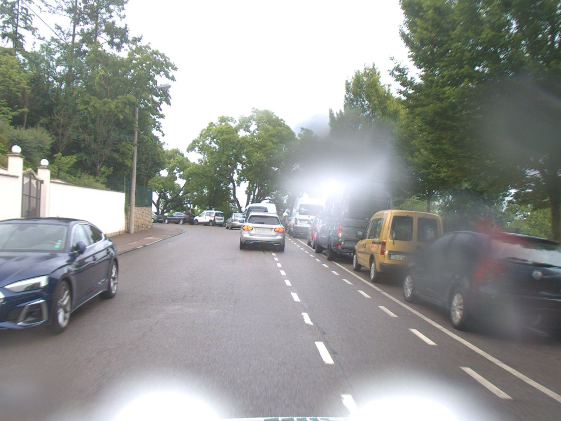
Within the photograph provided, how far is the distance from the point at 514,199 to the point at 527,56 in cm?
379

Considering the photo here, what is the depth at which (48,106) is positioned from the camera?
109 feet

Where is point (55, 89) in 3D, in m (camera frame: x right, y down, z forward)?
(-12.92, -6.64, 32.47)

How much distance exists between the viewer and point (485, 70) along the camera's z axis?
948 centimetres

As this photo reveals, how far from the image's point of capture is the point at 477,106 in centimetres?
951

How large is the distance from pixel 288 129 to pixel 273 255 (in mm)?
52680

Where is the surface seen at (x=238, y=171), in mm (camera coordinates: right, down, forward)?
(-4941, -4391, 66696)

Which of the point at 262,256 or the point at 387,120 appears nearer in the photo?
the point at 262,256

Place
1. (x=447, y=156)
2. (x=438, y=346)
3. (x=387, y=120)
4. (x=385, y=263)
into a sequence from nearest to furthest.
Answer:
(x=438, y=346) → (x=447, y=156) → (x=385, y=263) → (x=387, y=120)

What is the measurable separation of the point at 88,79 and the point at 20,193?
17424 millimetres

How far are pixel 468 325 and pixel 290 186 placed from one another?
54.8 m

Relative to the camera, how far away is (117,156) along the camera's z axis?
32.0m

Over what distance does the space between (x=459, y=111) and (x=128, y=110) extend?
24.6m

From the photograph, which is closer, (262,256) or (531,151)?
(531,151)

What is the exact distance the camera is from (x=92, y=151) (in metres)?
32.1

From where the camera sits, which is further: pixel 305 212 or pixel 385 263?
pixel 305 212

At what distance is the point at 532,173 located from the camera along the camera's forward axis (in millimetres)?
11788

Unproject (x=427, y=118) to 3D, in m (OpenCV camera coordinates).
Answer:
(2.85, -1.70, 10.95)

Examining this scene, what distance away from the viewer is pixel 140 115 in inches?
1340

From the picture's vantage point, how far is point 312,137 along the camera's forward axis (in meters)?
67.3

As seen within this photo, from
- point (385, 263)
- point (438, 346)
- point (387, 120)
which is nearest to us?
point (438, 346)

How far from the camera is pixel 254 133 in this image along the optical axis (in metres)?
68.6

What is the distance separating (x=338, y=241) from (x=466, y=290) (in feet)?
35.2
